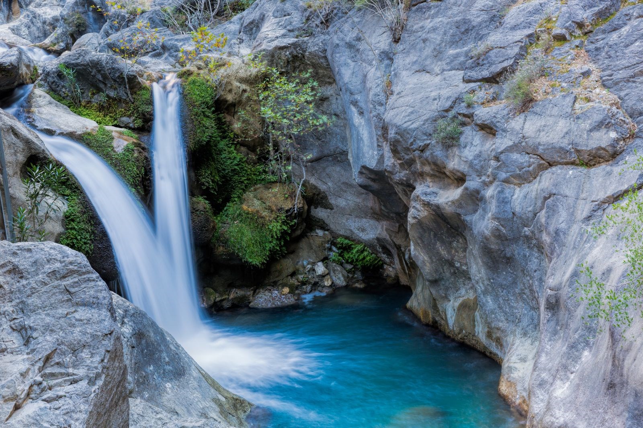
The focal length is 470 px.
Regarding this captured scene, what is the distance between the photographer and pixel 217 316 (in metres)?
11.2

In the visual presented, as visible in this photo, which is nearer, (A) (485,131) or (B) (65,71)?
(A) (485,131)

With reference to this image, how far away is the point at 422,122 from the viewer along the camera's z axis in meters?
7.87

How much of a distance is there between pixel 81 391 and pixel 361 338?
7061 millimetres

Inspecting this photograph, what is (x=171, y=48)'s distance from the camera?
15203 mm

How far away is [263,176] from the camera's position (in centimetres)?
1270

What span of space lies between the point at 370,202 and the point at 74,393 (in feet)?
32.4

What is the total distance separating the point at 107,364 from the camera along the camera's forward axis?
10.9ft

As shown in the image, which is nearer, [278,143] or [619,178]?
[619,178]

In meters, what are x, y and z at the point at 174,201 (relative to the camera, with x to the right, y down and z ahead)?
(-3.34, -0.29, 10.58)

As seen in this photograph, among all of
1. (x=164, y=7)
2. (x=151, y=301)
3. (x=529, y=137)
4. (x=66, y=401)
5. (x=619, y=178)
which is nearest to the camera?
(x=66, y=401)

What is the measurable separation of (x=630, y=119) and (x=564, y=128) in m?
0.69

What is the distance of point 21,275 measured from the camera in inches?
135

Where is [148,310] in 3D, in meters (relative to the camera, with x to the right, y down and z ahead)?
(-3.40, 1.90, 9.19)

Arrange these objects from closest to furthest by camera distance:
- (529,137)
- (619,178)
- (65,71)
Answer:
(619,178) < (529,137) < (65,71)

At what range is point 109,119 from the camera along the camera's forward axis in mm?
11102

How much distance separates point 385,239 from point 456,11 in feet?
18.1

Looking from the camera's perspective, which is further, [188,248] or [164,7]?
[164,7]

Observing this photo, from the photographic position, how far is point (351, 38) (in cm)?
1046

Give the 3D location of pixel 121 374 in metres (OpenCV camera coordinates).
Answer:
(-1.53, 1.23, 3.57)

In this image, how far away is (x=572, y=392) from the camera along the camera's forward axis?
4.37 m

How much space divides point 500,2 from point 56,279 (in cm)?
824

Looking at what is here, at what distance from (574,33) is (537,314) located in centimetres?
417
